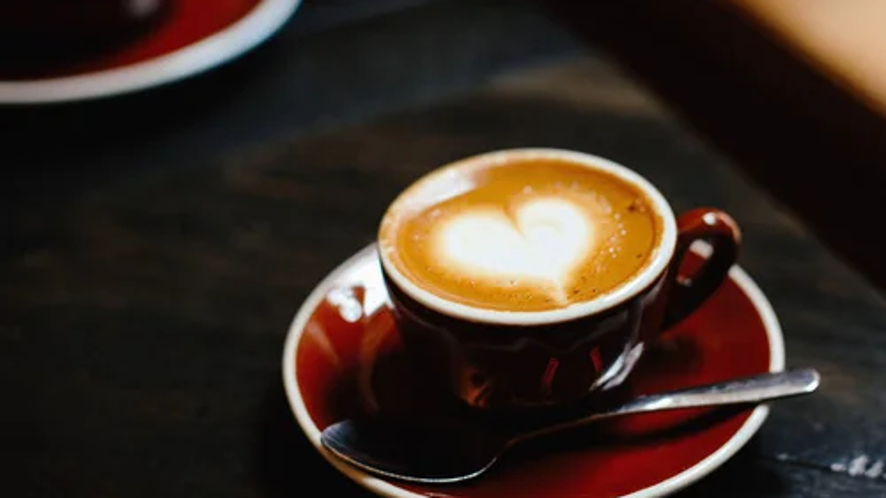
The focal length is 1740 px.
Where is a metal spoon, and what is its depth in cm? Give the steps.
Position in the image: (488, 443)
Opposite edges: (328, 451), (817, 380)
Apparent size = √((817 - 328)² + (451 - 380)²) = 494 px
Real size ≈ 13.7 cm
Distance from the camera = focal length × real size / apparent size = 1740 × 13.7 / 494 = 48.3 cm
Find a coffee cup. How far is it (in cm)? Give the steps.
Position in the image: (541, 273)
Opposite edges: (388, 287), (736, 256)
Apparent size = √((736 - 388)² + (287 - 256)²) = 349 px
Real size ≈ 9.9 cm
Distance from the camera = focal length × real size / apparent size = 1740 × 9.9 / 349 = 49.4 cm
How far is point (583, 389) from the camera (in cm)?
49.1
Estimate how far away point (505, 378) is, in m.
0.482
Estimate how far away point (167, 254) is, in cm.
59.6
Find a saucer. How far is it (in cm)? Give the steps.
Position in the image: (532, 482)
Opposite edges: (284, 383), (762, 422)
Apparent size = √((762 - 284)² + (422 - 383)²) = 480 px
Real size ≈ 14.0 cm
Distance from the camera = focal length × real size / apparent size = 1740 × 14.0 / 480 = 50.8 cm
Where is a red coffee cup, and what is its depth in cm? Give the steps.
Position in the image: (559, 334)
Opposite edges: (403, 337), (732, 263)
Apparent size = √((732 - 403)² + (337 - 263)²) = 337 px
Real size ≈ 9.4 cm
Distance from the camera = focal length × real size / apparent size = 1740 × 9.4 / 337 = 48.5 cm
